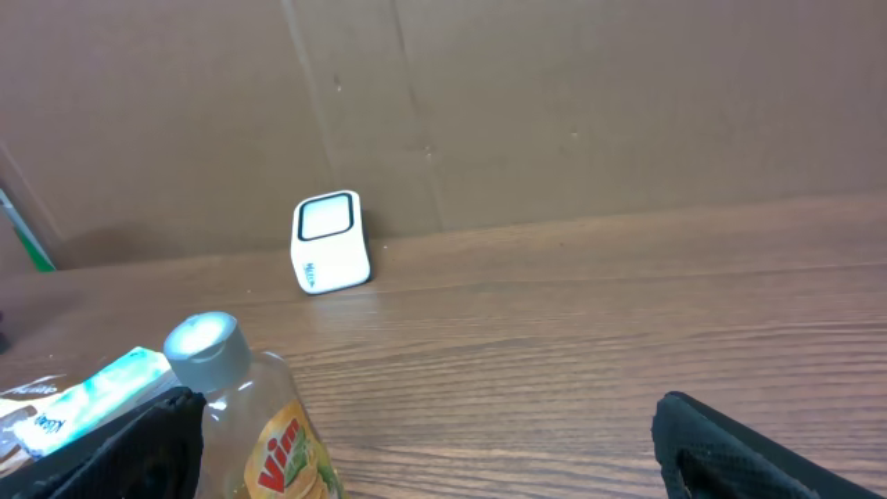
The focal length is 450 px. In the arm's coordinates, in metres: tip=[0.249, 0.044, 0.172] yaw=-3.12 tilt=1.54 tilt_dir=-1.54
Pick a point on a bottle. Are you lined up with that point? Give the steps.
Bottle: pixel (266, 458)
Spot straight below the gripper: below the image
Error right in the image ≈ -0.099 m
Error up in the image ≈ 0.072 m
Image right, in the arm's axes = (cos(yaw), sin(yaw)) = (cos(-3.12), sin(-3.12)) = (-1.000, -0.022)
Image up, in the arm's axes = (-sin(yaw), cos(yaw)) = (0.022, -1.000)
Move = error right × image right + error up × image up = -0.099 × (-1.000, -0.022) + 0.072 × (0.022, -1.000) = (0.101, -0.070) m
Goal = tip + move = (0.249, 0.044) + (0.101, -0.070) = (0.350, -0.026) m
Length of the move = √(0.101² + (-0.070)²) = 0.123 m
Lined up (within 0.02 m)? 0.123 ≥ 0.02, so no
